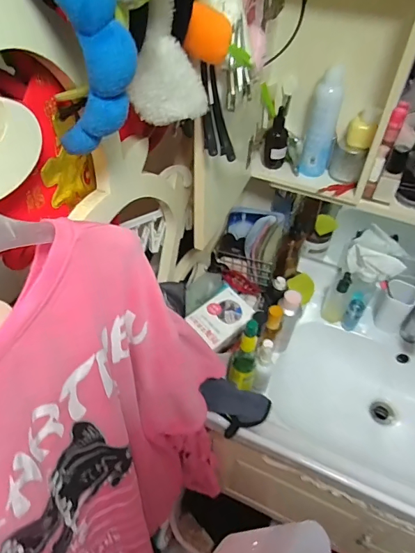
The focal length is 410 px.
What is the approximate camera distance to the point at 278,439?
798 millimetres

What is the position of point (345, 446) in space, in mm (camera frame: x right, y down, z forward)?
(332, 410, 995)

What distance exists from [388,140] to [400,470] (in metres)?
0.724

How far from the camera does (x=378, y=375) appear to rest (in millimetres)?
1049

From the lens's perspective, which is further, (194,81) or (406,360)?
(406,360)

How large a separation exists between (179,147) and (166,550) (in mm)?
1146

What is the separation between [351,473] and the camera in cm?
75.9

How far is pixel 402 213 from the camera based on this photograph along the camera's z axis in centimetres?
79.8

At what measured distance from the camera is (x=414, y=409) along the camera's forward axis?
3.353ft

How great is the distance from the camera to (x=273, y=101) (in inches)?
31.84

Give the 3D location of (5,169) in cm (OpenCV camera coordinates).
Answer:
(-15.9, -8.4, 32.4)

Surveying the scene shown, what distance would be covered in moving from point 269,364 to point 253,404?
0.086m

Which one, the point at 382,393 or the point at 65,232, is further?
the point at 382,393

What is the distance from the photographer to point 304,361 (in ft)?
3.412

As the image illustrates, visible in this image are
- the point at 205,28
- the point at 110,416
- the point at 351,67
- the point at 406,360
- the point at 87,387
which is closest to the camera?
the point at 205,28

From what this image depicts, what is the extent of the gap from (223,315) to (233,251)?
19.1 centimetres

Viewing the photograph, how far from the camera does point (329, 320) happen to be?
1.041 m

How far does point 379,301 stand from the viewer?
1.006 meters

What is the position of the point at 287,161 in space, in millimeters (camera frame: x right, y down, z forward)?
(160, -231, 825)

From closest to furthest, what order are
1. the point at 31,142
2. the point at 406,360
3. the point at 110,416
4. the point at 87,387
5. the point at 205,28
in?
1. the point at 31,142
2. the point at 205,28
3. the point at 87,387
4. the point at 110,416
5. the point at 406,360

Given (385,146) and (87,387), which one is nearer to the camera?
(87,387)

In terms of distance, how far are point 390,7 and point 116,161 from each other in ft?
1.511

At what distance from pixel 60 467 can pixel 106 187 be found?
0.345 meters
